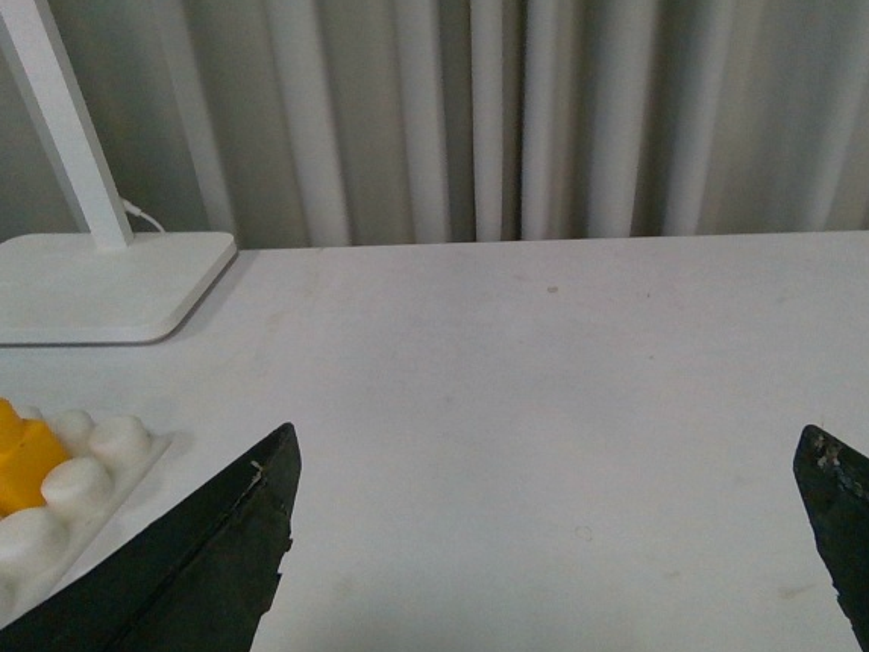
Prompt: Compute the lateral displacement of the yellow block from the center of the fingertips.
Response: 9.2 inches to the left

Prompt: Determine the axial distance between the fingertips and the yellow block.
Response: 5.7 inches

Prompt: What vertical jog, in the tool frame, puts the fingertips in line with the yellow block?
Response: 5.6 inches down

